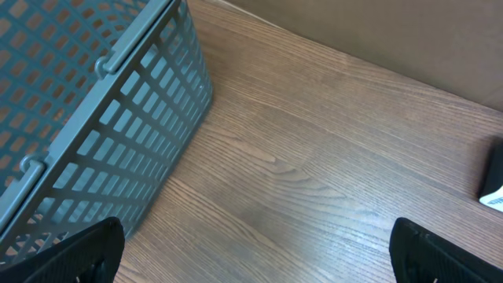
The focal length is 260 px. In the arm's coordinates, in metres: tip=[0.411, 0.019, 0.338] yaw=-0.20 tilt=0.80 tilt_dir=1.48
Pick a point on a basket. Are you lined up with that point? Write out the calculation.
Basket: at (105, 83)
Where the gripper would land if lowered vertically: (273, 232)
Offset right in the picture: about -0.138 m
Offset up in the picture: about 0.122 m
Picture right, in the arm's axes = (cos(yaw), sin(yaw)) = (cos(-0.20), sin(-0.20)) = (0.980, -0.199)
Picture up, in the arm's axes = (-sin(yaw), cos(yaw)) = (0.199, 0.980)
Move = offset right * picture right + offset up * picture up = -0.138 * (0.980, -0.199) + 0.122 * (0.199, 0.980) = (-0.111, 0.147) m
Goal = tip + move = (0.411, 0.019) + (-0.111, 0.147) = (0.300, 0.166) m
Length of the move = sqrt((-0.111)^2 + 0.147^2) = 0.184 m
Lined up (within 0.02 m)? 0.184 >= 0.02, so no
